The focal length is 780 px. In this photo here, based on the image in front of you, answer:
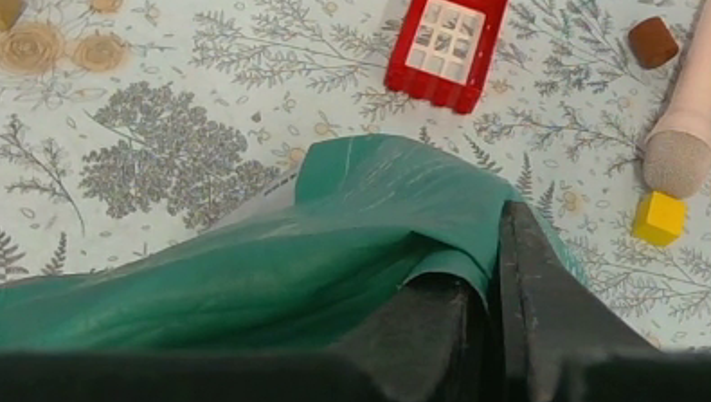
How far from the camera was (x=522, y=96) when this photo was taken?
21.39 inches

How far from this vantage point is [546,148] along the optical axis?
531 millimetres

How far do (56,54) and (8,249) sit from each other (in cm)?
12.7

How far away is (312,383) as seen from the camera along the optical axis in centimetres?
3.6

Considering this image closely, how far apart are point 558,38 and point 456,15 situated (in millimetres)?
81

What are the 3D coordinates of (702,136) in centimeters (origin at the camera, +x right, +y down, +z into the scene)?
(23.3, -4.2, 49.2)

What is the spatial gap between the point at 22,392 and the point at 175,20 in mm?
526

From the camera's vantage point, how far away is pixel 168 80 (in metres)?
0.52

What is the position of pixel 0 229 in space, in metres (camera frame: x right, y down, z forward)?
(-0.192, 0.014, 0.476)

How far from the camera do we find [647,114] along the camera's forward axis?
55.0cm

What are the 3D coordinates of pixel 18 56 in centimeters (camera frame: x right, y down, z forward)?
(-20.4, -9.0, 51.7)

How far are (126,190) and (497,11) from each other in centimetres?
27.1

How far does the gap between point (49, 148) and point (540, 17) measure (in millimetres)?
343

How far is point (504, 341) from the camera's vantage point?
3.36 inches

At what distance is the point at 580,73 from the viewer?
1.827ft

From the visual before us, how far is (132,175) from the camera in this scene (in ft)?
1.62

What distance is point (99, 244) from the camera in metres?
0.48

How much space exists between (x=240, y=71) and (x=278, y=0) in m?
0.06
